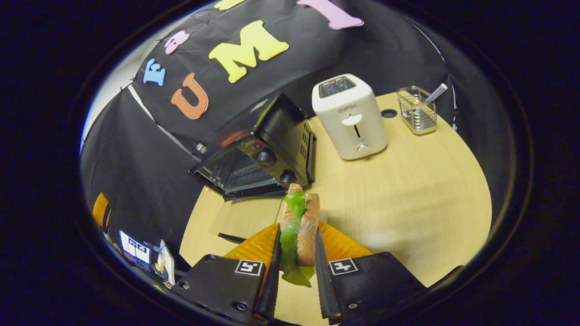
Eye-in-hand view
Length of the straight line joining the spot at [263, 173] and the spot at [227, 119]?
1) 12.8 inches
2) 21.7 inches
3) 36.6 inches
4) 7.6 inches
2)
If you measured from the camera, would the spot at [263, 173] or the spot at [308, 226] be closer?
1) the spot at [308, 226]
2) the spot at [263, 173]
1)
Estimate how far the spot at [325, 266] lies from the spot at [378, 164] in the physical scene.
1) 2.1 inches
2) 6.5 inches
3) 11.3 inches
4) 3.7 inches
3)
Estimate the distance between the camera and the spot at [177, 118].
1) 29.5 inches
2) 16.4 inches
1)
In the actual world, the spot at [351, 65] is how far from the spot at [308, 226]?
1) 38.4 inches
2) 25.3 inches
2)
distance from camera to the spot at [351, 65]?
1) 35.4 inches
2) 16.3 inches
2)
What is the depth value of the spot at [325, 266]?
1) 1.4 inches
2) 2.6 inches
2)
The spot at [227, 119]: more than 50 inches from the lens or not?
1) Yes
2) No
2)
